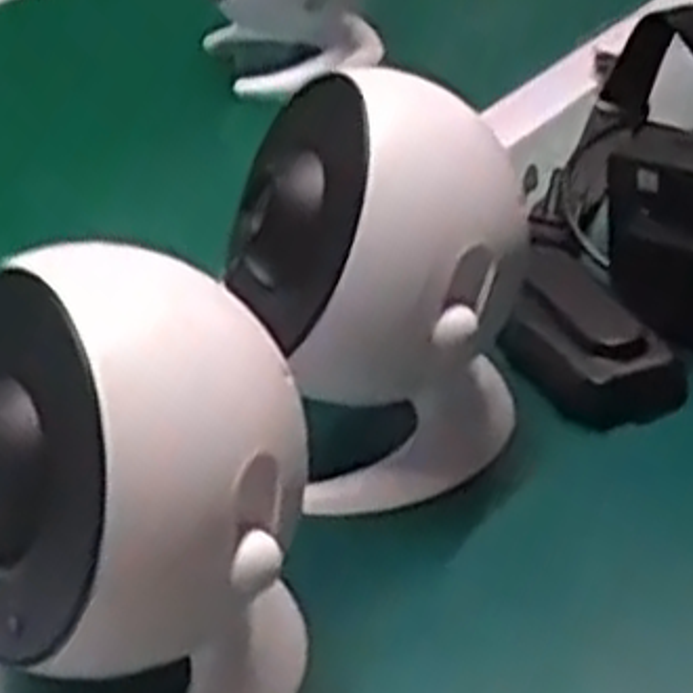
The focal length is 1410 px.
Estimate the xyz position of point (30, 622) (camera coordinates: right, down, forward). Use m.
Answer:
(-0.082, 0.072, 0.369)

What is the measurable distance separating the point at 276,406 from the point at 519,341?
0.656 feet

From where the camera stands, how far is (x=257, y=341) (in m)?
0.390

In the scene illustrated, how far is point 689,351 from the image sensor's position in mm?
568

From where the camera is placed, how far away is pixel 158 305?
1.207 feet

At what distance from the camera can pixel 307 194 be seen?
0.475 metres

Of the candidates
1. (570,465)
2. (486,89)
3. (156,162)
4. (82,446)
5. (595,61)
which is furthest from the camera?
(486,89)

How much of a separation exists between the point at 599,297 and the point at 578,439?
0.212ft

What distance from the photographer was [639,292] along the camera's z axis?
1.875ft

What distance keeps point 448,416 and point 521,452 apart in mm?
34

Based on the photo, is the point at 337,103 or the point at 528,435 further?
the point at 528,435

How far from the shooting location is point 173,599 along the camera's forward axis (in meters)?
0.378

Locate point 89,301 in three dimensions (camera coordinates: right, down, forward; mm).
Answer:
(-65, -11, 355)

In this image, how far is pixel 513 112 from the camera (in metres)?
0.905

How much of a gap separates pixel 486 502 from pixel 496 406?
4.3 cm

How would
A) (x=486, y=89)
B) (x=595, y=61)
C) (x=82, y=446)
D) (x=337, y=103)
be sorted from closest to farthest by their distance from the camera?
(x=82, y=446)
(x=337, y=103)
(x=595, y=61)
(x=486, y=89)

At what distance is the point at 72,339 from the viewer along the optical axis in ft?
1.152

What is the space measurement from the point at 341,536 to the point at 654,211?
18.6 centimetres

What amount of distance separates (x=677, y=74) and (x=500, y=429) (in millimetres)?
283

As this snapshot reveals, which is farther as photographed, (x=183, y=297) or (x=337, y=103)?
(x=337, y=103)

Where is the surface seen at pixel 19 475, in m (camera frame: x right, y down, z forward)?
(-0.085, 0.034, 0.369)

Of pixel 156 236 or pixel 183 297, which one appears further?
pixel 156 236

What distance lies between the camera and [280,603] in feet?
1.469
